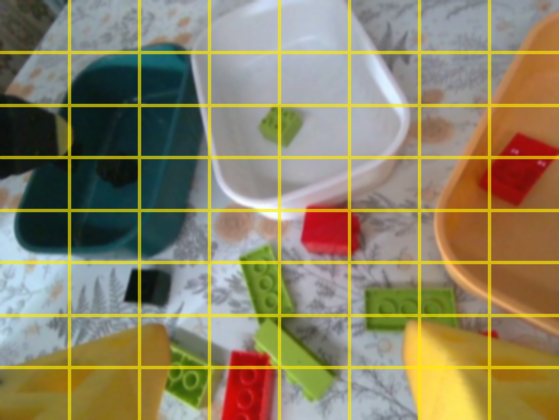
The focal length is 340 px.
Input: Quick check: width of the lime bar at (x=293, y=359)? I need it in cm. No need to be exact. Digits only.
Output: 2
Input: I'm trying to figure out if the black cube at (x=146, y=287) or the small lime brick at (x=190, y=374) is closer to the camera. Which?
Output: small lime brick
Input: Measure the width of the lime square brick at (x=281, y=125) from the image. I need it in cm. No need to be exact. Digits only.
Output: 4
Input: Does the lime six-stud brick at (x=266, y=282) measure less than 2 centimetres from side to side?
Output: No.
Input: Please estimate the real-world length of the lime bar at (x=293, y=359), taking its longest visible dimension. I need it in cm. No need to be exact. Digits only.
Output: 6
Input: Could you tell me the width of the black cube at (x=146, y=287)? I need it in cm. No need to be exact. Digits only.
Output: 4
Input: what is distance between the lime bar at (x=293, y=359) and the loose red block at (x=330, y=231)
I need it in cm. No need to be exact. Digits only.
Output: 10
